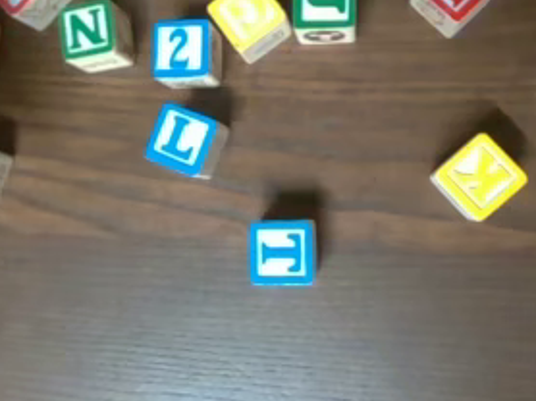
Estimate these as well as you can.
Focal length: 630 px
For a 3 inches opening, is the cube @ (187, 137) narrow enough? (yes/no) yes
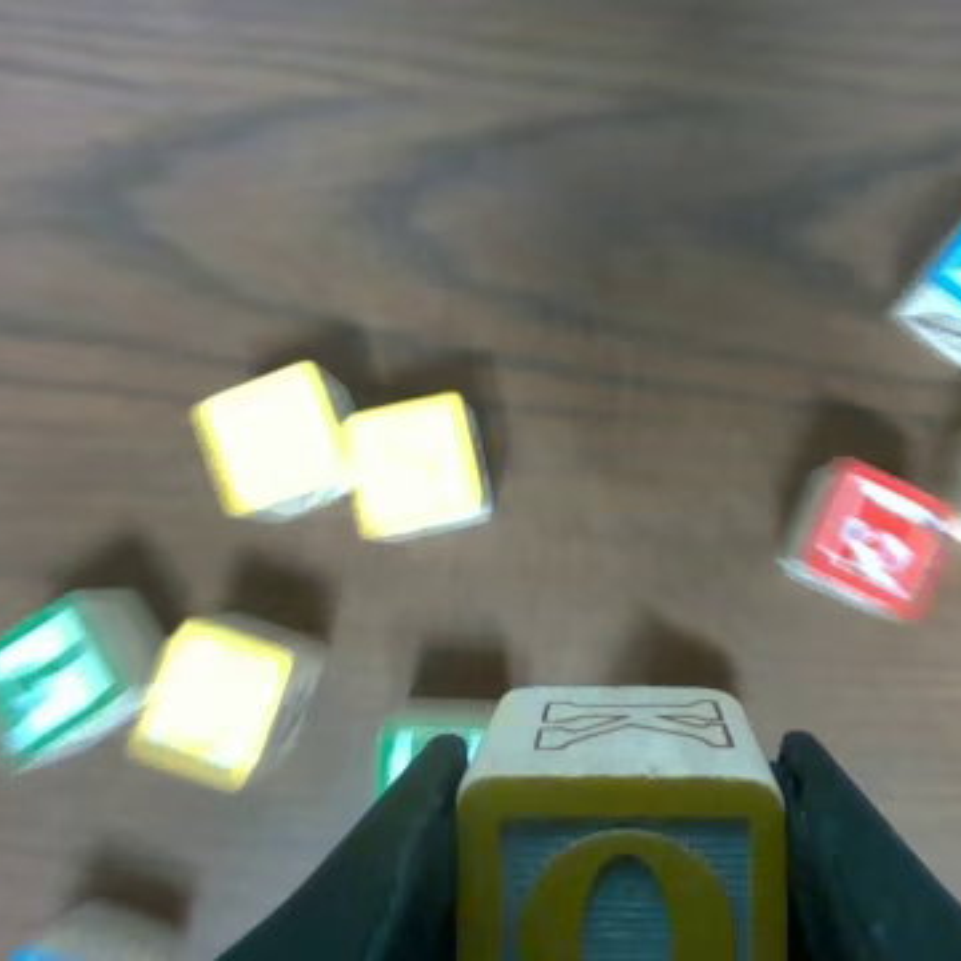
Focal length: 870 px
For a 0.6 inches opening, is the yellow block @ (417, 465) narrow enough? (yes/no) no
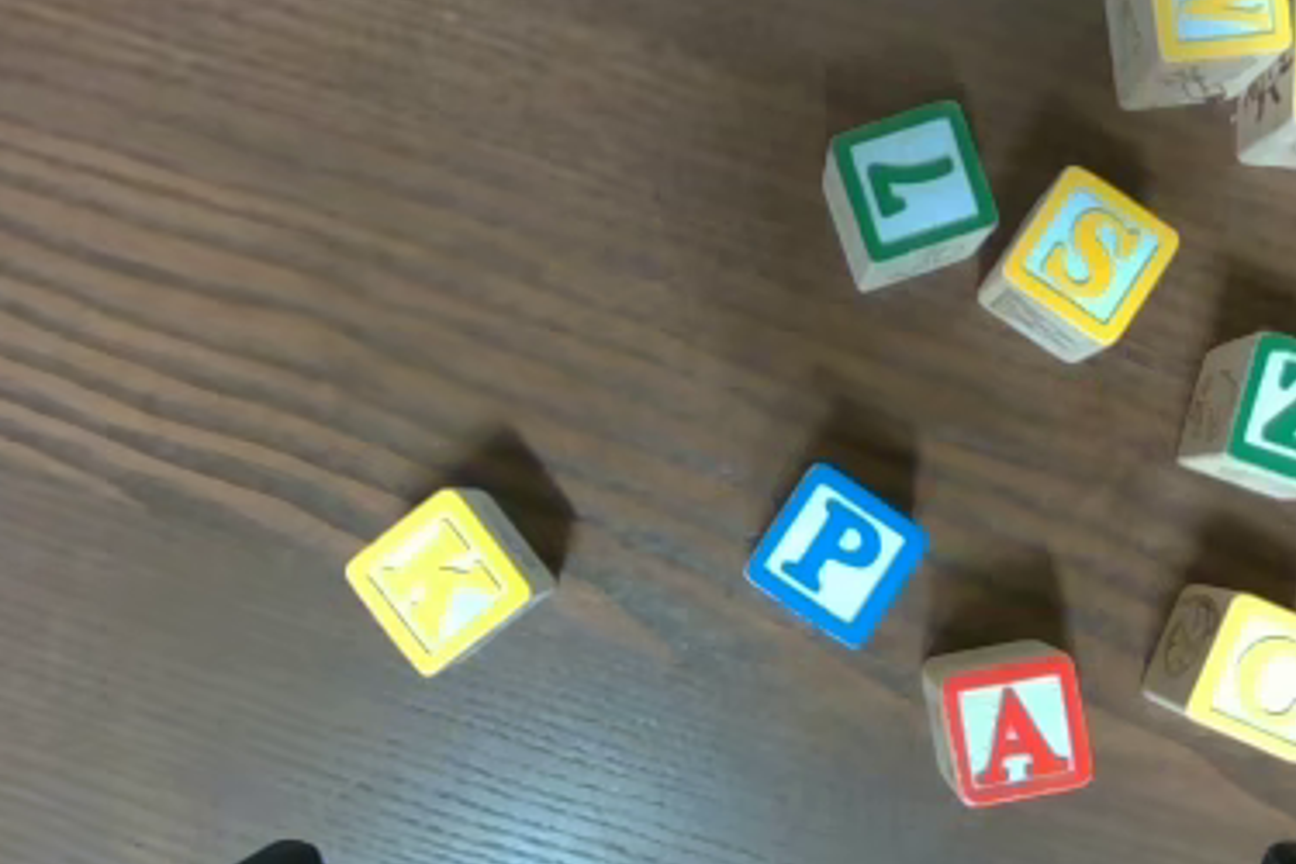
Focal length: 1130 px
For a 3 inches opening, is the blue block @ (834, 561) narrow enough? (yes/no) yes
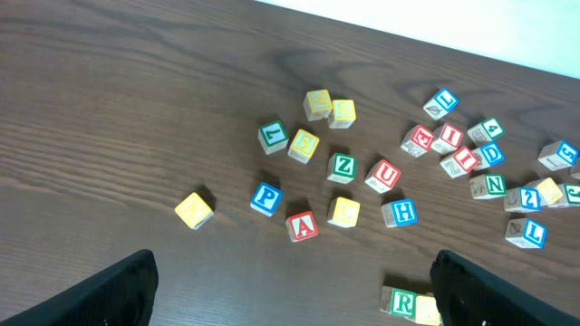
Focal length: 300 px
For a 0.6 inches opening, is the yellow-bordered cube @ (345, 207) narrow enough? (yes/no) no
